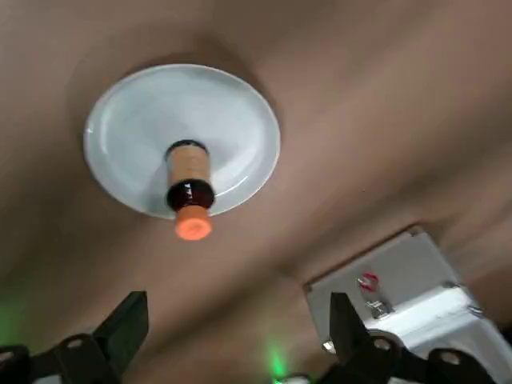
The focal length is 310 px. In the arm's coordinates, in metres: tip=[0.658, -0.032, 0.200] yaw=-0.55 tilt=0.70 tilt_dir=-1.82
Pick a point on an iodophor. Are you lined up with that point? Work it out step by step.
Iodophor: at (190, 193)
Going straight down, the gripper lands at: (200, 107)
Gap right in the image ≈ -0.022 m
Gap up in the image ≈ -0.041 m
Image right, in the arm's axes = (cos(yaw), sin(yaw)) = (cos(-0.55), sin(-0.55)) = (0.853, -0.523)
Image up, in the arm's axes = (-sin(yaw), cos(yaw)) = (0.523, 0.853)
Move = gap right × image right + gap up × image up = -0.022 × (0.853, -0.523) + (-0.041) × (0.523, 0.853) = (-0.040, -0.023) m
New position = tip + move = (0.658, -0.032) + (-0.040, -0.023) = (0.618, -0.055) m
Distance to move = √((-0.040)² + (-0.023)²) = 0.046 m
Lined up (within 0.02 m)? 0.046 ≥ 0.02, so no
